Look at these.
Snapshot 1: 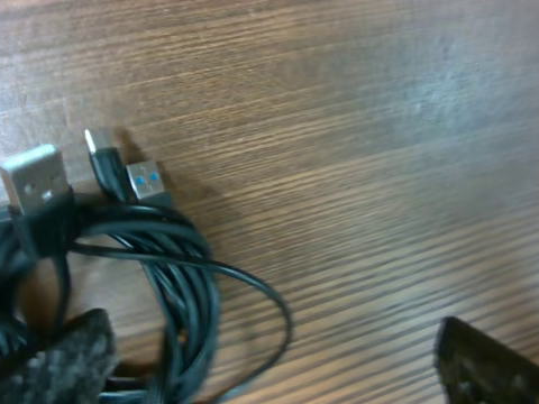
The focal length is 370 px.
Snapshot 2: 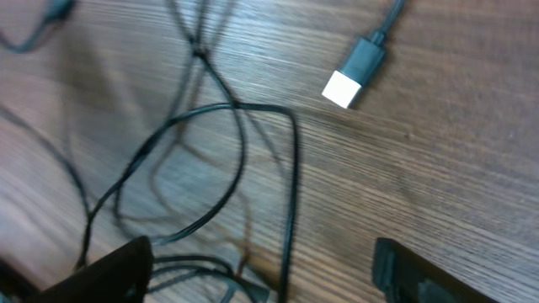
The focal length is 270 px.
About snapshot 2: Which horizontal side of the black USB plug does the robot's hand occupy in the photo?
left
